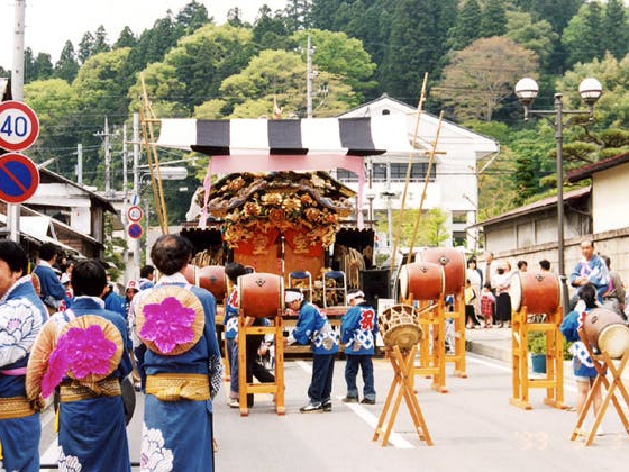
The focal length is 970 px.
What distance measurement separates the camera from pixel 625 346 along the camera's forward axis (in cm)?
965

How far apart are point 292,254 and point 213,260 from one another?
5.99ft

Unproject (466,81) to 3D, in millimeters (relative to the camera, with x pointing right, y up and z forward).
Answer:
(11920, 12096, 75682)

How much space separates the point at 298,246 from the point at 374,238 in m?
1.81

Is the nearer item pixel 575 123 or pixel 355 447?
pixel 355 447

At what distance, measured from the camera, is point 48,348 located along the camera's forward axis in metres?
5.88

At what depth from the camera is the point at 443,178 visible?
199ft

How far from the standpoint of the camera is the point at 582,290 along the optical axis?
1069 cm

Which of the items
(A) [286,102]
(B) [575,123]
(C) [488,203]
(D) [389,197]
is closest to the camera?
(B) [575,123]

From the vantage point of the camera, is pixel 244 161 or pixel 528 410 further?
pixel 244 161

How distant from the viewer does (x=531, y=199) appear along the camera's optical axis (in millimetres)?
39855

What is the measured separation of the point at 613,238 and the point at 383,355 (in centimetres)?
694

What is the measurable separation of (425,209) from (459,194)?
3.82m

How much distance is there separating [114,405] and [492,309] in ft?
77.3

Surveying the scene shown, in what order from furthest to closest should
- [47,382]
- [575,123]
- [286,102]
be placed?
[286,102] > [575,123] > [47,382]

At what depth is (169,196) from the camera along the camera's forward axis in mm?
75067

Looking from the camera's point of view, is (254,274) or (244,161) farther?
(244,161)

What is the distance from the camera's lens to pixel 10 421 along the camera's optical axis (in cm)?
553

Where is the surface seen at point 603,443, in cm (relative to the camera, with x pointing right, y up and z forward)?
(293, -210, 979)

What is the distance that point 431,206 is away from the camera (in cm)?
5918

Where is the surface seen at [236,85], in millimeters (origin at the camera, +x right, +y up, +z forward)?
(-6220, 11948, 77100)

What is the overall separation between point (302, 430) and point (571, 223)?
72.5ft

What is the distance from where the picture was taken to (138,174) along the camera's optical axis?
124ft
